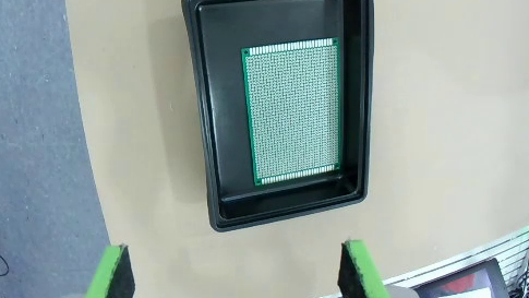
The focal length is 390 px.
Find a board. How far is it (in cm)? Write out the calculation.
Position in the image: (292, 112)
Endpoints: (248, 116), (340, 107)
Size in the image = sqrt((340 - 248)**2 + (116 - 107)**2) = 92 px
True size ~ 8.0 cm
Distance from the camera = focal length * true size / size in the image = 390 * 8.0 / 92 = 33.9 cm
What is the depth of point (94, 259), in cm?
135.9
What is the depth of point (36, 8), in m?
1.009
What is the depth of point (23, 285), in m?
1.360
